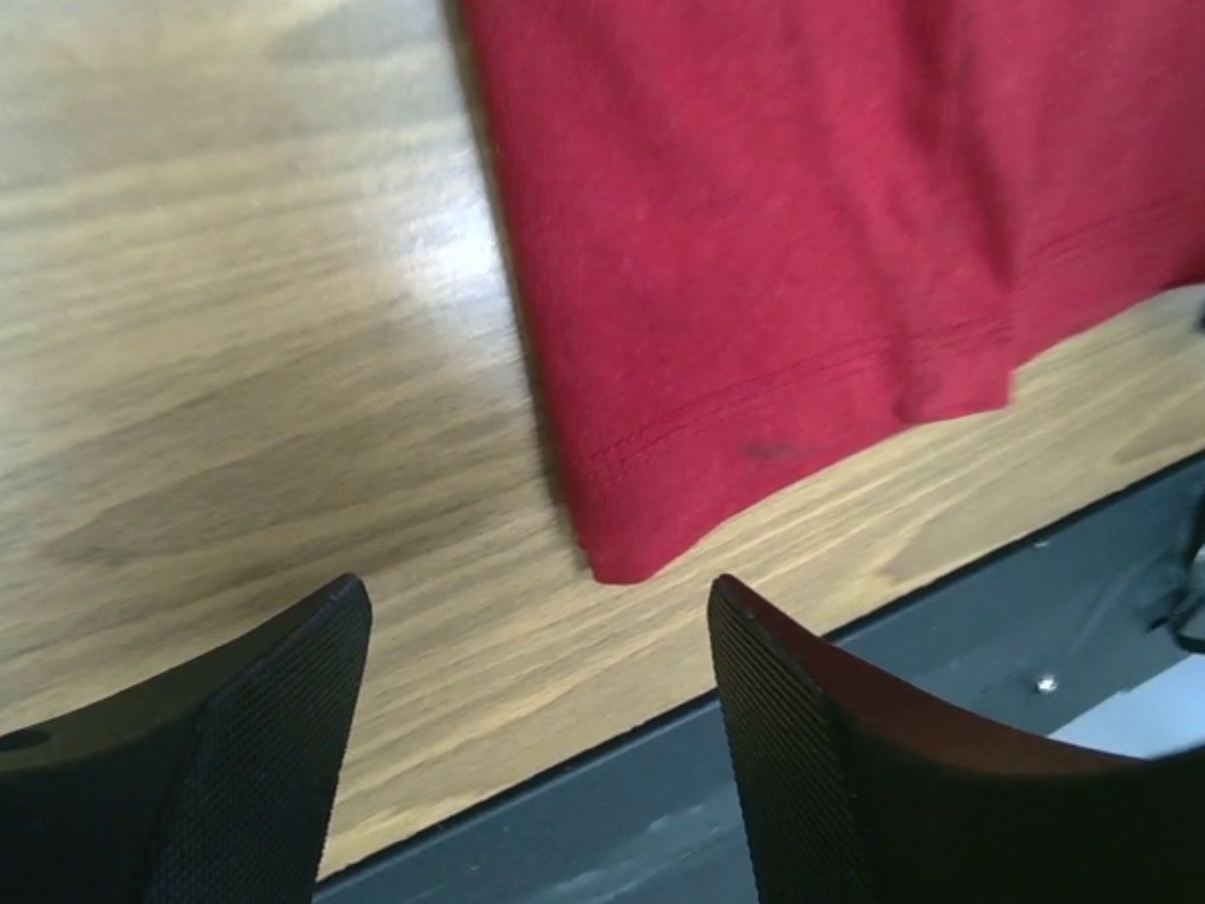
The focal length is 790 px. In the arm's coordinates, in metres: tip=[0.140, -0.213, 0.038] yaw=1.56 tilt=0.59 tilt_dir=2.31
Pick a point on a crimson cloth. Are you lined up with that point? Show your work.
Crimson cloth: at (805, 220)
Spot straight below the gripper: (479, 523)
Error right in the picture ≈ 0.076 m
Error up in the picture ≈ 0.058 m
Picture right, in the arm's axes = (cos(yaw), sin(yaw)) = (cos(1.56), sin(1.56)) = (0.011, 1.000)
Picture up, in the arm's axes = (-sin(yaw), cos(yaw)) = (-1.000, 0.011)
Move = error right · picture right + error up · picture up = 0.076 · (0.011, 1.000) + 0.058 · (-1.000, 0.011) = (-0.057, 0.077) m
Goal = tip + move = (0.140, -0.213) + (-0.057, 0.077) = (0.083, -0.136) m
Distance to move = √((-0.057)² + 0.077²) = 0.096 m
Lined up (within 0.02 m)? 0.096 ≥ 0.02, so no
